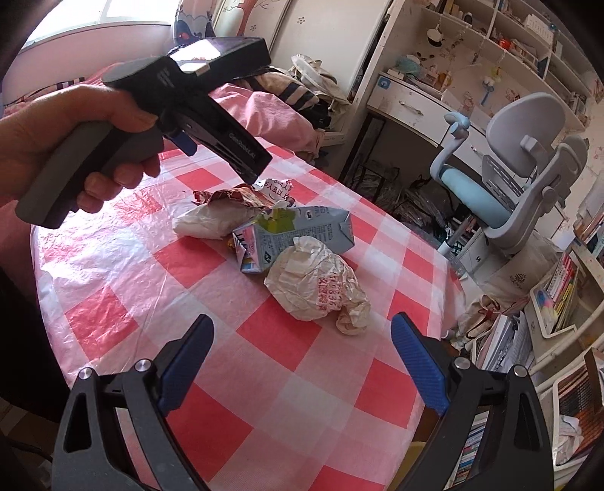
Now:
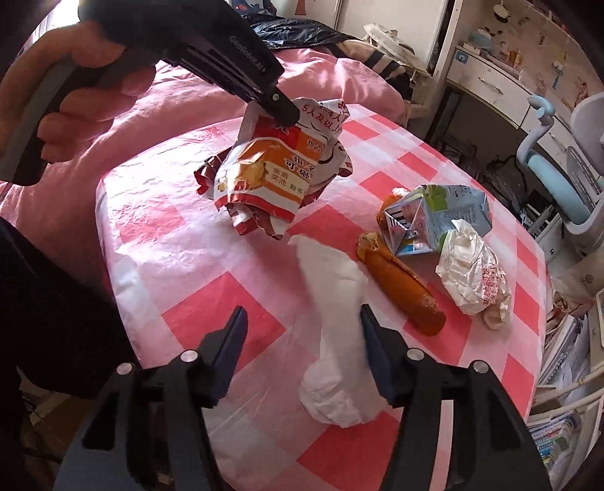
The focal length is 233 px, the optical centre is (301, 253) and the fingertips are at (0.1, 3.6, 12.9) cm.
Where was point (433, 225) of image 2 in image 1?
[267, 246]
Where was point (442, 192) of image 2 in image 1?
[290, 214]
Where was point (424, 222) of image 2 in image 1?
[254, 244]
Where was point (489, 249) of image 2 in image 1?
[338, 261]
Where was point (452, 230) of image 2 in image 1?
[290, 247]
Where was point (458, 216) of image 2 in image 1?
[306, 234]
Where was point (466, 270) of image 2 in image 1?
[297, 280]
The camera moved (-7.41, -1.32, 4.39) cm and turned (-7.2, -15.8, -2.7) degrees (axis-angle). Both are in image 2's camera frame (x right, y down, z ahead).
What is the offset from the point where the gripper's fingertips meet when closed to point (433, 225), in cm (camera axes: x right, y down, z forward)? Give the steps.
In image 1: (267, 246)
Lens distortion: too large to triangulate
Depth: about 14.6 cm
Right of the camera: about 9.4 cm
Down from the camera: about -2.0 cm
From the fingertips = (right, down, depth) - fingertips = (9.4, -2.0, 14.6) - (0.1, 3.6, 12.9) = (9.3, -5.6, 1.7) cm
Between the fingers? no
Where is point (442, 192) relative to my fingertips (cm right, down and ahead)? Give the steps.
In image 1: (290, 214)
Lens distortion: too large to triangulate
Depth: about 16.4 cm
Right of the camera: about 11.7 cm
Down from the camera: about -5.1 cm
From the fingertips = (right, down, depth) - fingertips = (11.7, -5.1, 16.4) - (0.1, 3.6, 12.9) = (11.6, -8.7, 3.5) cm
Between the fingers? no
